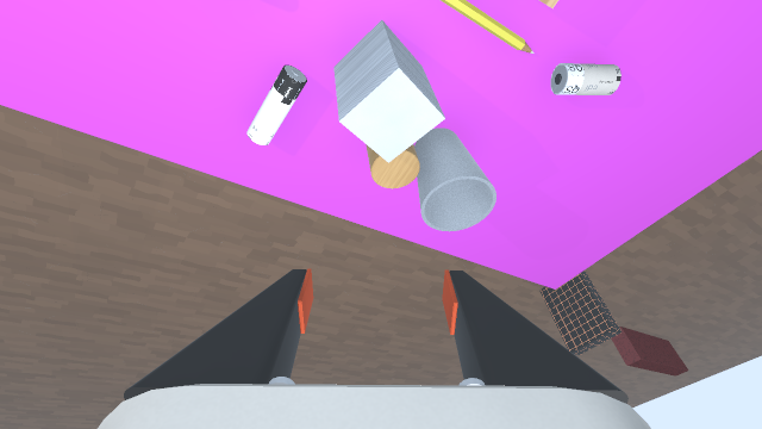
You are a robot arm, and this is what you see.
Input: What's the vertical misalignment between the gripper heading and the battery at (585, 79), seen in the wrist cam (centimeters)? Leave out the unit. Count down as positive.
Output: -3.9
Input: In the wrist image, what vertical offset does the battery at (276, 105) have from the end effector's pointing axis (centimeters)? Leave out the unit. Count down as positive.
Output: -2.1
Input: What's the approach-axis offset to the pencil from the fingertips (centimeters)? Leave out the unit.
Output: 23.0
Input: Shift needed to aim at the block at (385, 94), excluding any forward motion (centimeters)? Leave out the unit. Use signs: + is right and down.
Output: [+0.4, -3.8]
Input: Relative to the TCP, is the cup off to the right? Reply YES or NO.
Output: YES
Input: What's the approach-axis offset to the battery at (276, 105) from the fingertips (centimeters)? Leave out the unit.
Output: 21.6
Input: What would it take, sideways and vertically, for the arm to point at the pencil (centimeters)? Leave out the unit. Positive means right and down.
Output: [+8.5, -8.0]
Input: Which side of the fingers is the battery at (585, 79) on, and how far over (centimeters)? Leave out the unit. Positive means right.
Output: +17.4
